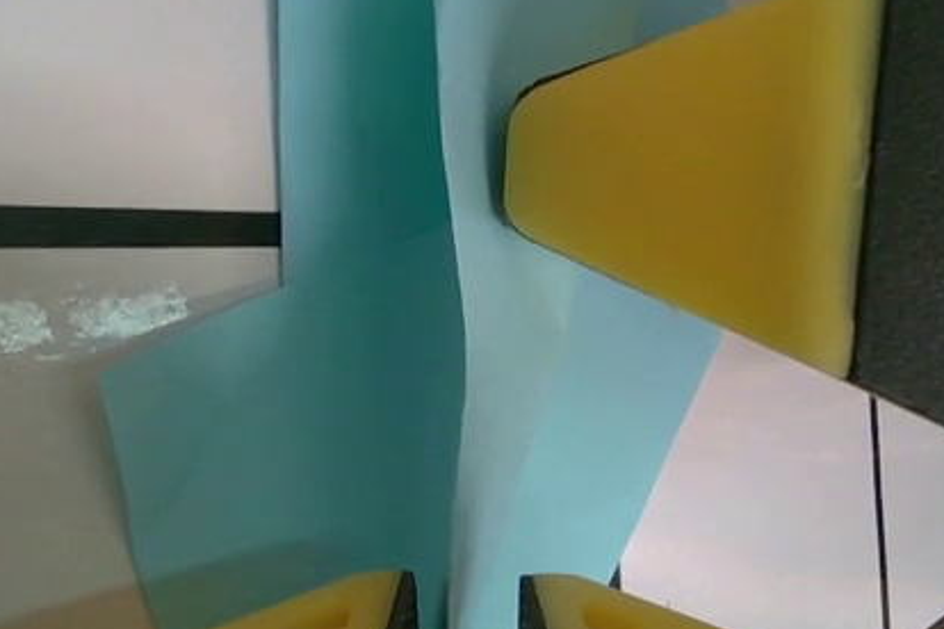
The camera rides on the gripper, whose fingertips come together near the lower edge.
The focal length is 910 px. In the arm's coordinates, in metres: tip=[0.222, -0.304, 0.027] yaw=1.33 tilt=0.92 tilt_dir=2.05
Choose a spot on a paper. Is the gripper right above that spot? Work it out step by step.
Paper: at (347, 420)
Spot straight below the gripper: (354, 582)
Offset right in the picture ~ -0.002 m
Offset up in the picture ~ 0.019 m
Picture right, in the arm's axes = (cos(yaw), sin(yaw)) = (cos(1.33), sin(1.33)) = (0.238, 0.971)
Picture up, in the arm's axes = (-sin(yaw), cos(yaw)) = (-0.971, 0.238)
Move = offset right * picture right + offset up * picture up = -0.002 * (0.238, 0.971) + 0.019 * (-0.971, 0.238) = (-0.019, 0.003) m
New position = tip + move = (0.222, -0.304) + (-0.019, 0.003) = (0.203, -0.301) m
Distance to move = sqrt((-0.019)**2 + 0.003**2) = 0.019 m
Lined up (within 0.02 m)? 0.019 < 0.02, so yes
